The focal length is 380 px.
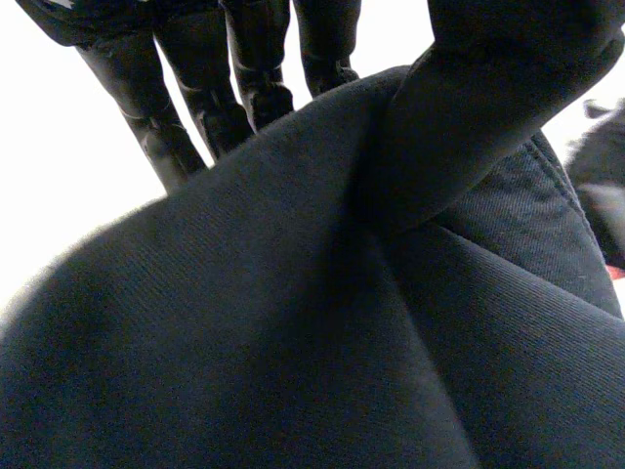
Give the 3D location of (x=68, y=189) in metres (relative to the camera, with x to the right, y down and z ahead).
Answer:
(-0.361, -0.072, 0.561)

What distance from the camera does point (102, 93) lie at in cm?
65.1

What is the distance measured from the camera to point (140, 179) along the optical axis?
25.02 inches

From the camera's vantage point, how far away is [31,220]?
0.517 metres

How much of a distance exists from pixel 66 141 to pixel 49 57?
155mm

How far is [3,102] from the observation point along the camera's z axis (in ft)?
1.803

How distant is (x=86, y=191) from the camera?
0.575 metres

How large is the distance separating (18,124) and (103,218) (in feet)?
0.577

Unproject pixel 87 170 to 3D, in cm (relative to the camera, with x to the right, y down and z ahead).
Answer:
(-34.9, -10.4, 58.8)

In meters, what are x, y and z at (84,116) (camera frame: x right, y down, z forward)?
(-0.371, -0.196, 0.616)

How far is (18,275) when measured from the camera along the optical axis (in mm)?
486

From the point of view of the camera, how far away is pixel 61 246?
52.8 cm

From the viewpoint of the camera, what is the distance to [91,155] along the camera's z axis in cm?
60.0

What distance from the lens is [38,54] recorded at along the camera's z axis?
1.993ft
